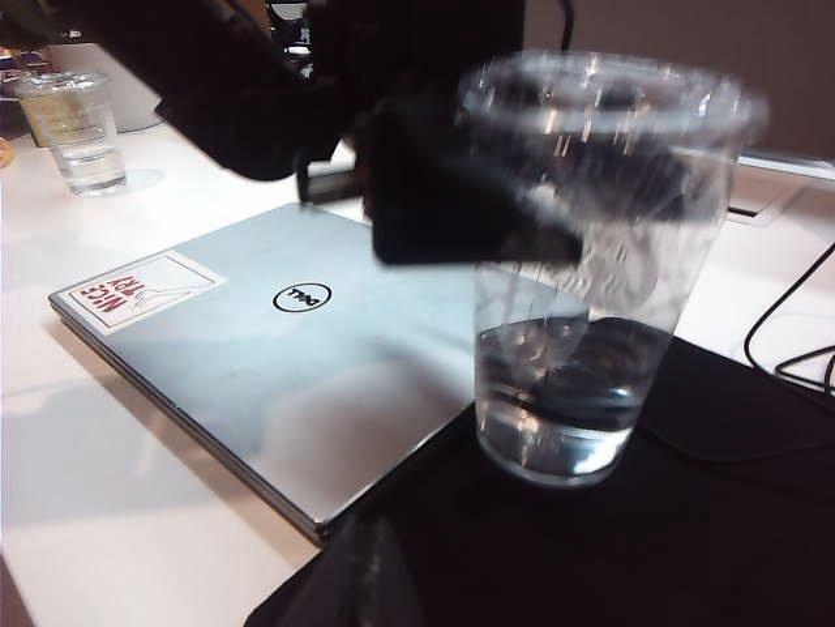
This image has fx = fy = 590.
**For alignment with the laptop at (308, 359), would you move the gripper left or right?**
Left.

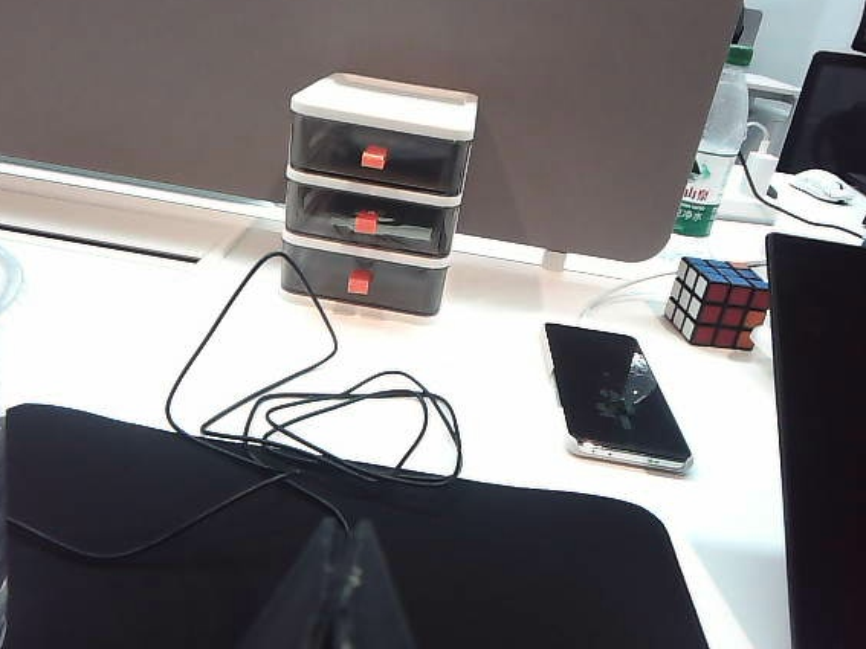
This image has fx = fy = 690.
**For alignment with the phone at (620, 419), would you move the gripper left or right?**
Right.

